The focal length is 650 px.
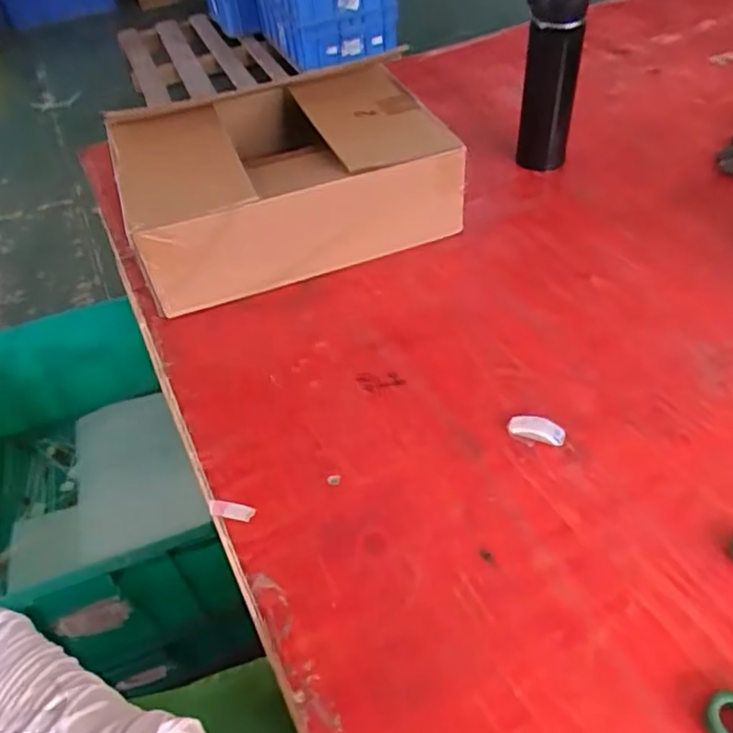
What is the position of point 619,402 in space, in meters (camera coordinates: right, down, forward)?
(0.216, 0.030, 0.556)

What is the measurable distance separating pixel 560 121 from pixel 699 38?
1.585ft

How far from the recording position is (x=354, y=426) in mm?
563

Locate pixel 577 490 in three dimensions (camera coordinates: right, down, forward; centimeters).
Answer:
(16.3, 9.6, 50.5)

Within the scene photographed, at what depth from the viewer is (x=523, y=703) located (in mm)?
399

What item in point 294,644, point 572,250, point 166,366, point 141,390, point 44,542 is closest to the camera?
point 294,644

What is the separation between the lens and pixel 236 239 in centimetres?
63.0

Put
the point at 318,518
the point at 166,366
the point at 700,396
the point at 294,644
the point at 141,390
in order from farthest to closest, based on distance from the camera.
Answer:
the point at 141,390
the point at 166,366
the point at 700,396
the point at 318,518
the point at 294,644

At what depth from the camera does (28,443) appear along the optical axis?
1220mm

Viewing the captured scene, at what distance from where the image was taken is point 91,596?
2.660 ft

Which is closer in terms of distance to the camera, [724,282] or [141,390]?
[724,282]

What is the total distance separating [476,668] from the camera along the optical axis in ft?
1.350

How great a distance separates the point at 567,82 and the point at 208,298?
0.495 meters

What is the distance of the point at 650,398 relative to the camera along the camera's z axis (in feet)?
1.834

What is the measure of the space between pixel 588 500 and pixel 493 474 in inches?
2.90

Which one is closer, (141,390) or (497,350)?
(497,350)

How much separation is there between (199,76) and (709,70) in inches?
79.32

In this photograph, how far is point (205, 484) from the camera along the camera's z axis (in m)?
0.536

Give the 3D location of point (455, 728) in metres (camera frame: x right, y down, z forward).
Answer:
(0.053, 0.217, 0.391)

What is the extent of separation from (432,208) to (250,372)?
0.869 ft

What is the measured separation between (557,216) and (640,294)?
0.146 metres

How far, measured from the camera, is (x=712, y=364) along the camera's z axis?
584 millimetres

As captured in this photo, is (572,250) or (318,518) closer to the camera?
(318,518)
